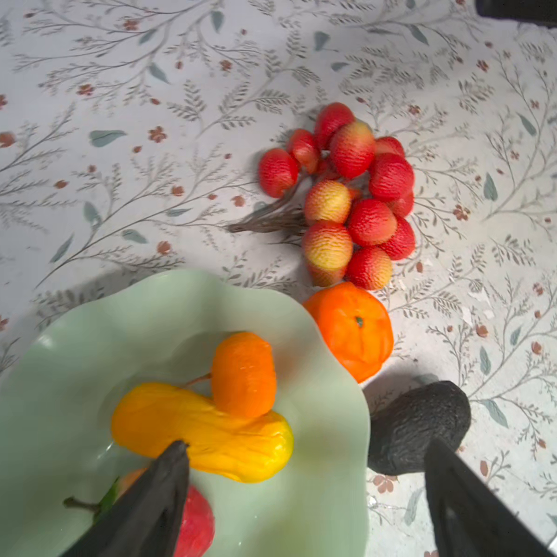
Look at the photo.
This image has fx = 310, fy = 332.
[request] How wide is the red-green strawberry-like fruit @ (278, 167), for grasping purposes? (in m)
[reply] 0.035 m
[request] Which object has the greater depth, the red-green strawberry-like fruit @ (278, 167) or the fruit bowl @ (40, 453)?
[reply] The red-green strawberry-like fruit
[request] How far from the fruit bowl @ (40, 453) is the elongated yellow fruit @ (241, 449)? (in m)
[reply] 0.120 m
